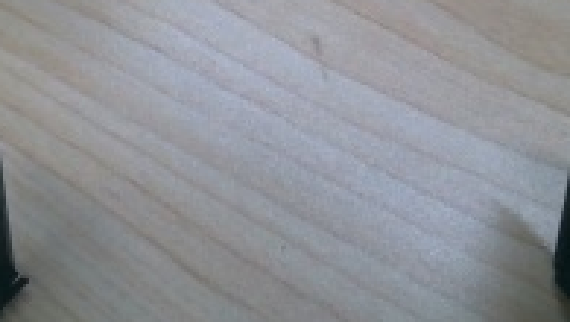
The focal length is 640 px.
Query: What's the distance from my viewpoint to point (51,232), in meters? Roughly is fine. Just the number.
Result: 0.10
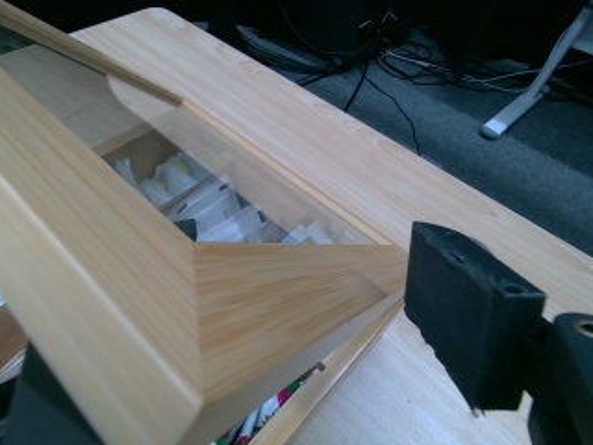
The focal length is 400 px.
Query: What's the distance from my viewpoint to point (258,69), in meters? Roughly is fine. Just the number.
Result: 0.51
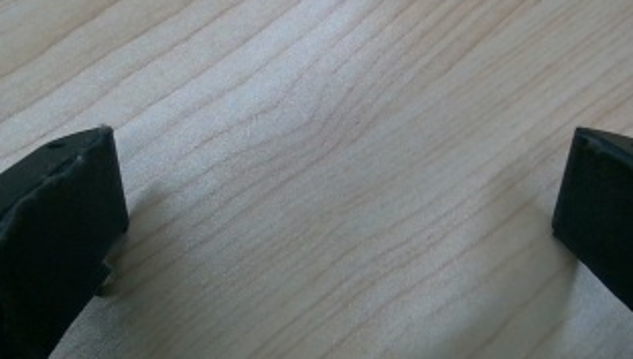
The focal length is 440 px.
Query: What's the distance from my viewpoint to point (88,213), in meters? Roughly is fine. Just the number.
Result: 0.07
